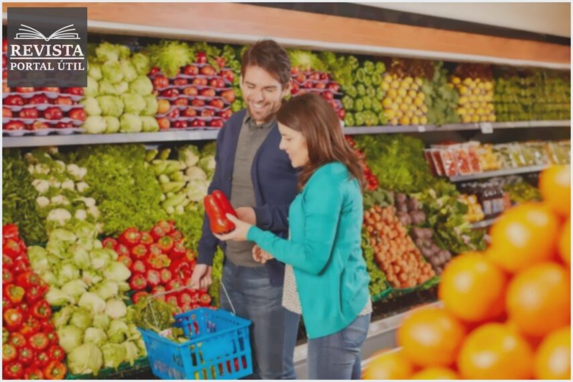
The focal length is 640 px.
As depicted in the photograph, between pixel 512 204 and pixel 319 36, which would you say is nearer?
pixel 319 36

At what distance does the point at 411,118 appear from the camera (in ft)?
15.4

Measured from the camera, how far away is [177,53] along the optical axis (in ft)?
11.0

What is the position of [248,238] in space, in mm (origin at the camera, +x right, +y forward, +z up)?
(-132, 2191, -163)

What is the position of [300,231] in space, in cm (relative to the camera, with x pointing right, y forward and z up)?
(5, 207, -13)

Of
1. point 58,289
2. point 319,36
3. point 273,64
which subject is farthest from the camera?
point 319,36

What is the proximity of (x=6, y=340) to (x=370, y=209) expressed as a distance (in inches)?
95.3

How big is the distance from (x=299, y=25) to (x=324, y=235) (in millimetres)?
1843

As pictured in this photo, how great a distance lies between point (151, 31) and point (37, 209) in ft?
3.24

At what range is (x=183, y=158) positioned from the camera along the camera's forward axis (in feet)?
12.0

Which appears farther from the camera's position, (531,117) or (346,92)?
(531,117)

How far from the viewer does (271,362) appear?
2.61 metres

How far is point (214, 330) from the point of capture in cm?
276

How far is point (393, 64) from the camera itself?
15.4 ft

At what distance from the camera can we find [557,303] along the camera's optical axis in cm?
78

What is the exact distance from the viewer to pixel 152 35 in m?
3.06

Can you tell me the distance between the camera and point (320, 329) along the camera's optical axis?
6.68 ft

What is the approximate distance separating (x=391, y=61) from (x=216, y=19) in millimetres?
1951

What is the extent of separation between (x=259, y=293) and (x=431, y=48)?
247 cm

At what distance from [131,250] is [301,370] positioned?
1085 mm

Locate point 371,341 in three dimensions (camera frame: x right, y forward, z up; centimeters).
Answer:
(50, 371, -88)

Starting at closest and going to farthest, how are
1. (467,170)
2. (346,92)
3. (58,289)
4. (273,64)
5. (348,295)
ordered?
(348,295), (273,64), (58,289), (346,92), (467,170)

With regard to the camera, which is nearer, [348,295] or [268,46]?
[348,295]
